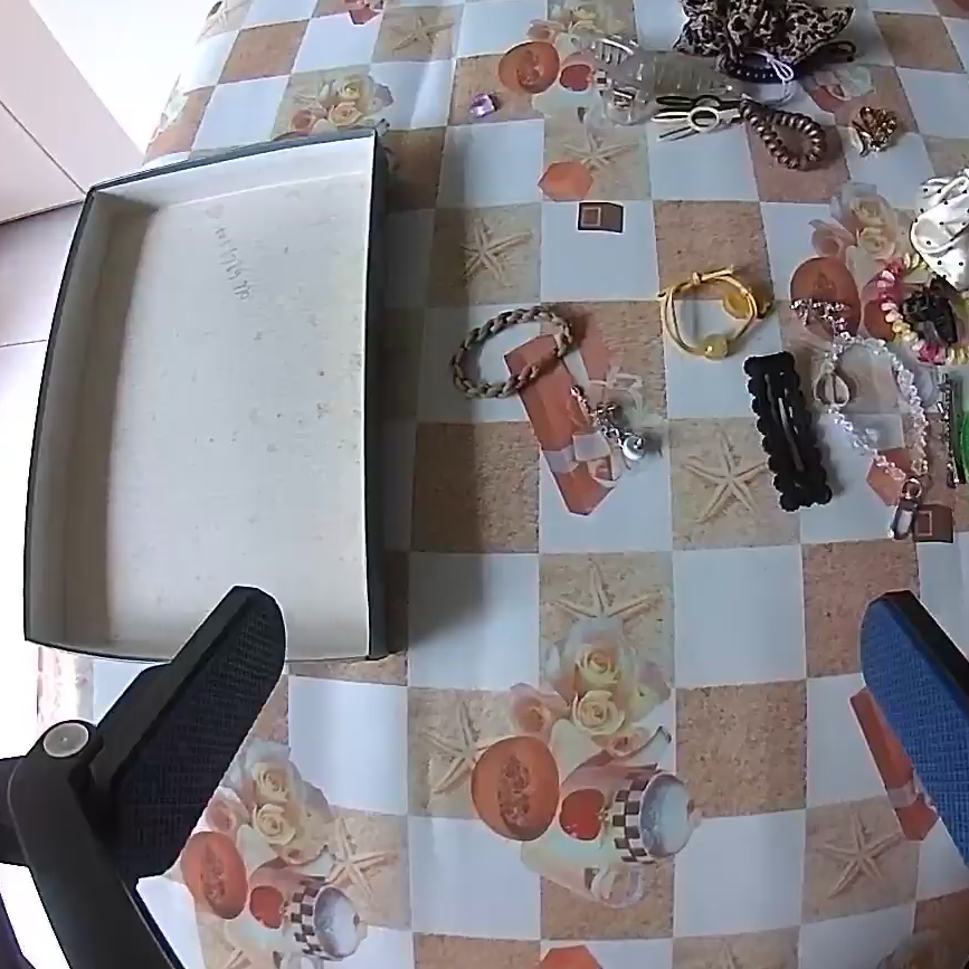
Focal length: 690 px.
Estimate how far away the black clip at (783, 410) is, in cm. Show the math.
Physical size ≈ 7.9 cm
Edges: (767, 355), (812, 505)
Size in the image = √((812 - 767)² + (505 - 355)²) = 157 px
Distance = focal length · physical size / size in the image = 690 · 7.9 / 157 = 34.7 cm
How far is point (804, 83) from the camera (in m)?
0.42
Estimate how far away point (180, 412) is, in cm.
34.3
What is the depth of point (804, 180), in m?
0.39
